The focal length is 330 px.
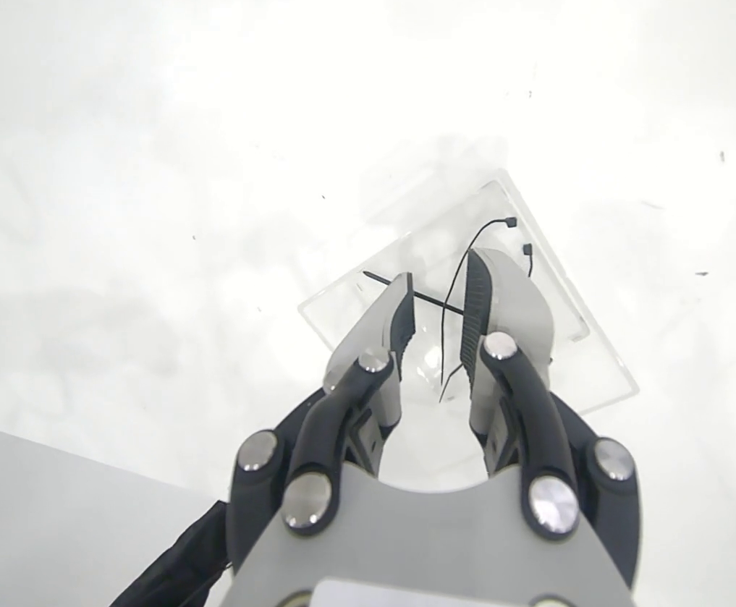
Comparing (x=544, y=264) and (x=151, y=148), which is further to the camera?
(x=151, y=148)

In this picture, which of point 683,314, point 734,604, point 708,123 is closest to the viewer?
point 708,123

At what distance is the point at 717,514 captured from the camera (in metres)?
0.147

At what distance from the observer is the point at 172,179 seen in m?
0.182

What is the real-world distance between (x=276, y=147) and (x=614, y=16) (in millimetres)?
148

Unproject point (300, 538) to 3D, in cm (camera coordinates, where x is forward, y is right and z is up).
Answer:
(6.1, -1.0, -3.9)

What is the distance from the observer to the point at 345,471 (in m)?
0.068

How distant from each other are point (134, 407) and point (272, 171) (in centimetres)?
19.6

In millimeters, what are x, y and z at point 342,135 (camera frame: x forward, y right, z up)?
(143, -10, 76)

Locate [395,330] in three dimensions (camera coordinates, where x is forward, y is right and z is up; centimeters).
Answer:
(10.3, 1.0, -0.8)

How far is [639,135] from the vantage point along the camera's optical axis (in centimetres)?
10.1

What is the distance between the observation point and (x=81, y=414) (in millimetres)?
282

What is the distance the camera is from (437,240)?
0.478 ft

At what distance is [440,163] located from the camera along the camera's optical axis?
0.132 metres

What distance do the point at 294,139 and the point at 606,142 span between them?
5.33 inches

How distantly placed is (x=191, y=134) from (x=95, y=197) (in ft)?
0.238

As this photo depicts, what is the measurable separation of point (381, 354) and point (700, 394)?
0.525 ft

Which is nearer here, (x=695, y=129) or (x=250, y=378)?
(x=695, y=129)

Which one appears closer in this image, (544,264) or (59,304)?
(544,264)

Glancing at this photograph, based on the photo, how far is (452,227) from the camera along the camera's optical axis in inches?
5.54

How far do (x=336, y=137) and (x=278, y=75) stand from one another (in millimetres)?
35

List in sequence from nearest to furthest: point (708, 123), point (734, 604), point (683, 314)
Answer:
point (708, 123) → point (683, 314) → point (734, 604)

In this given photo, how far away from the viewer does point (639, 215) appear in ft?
0.363
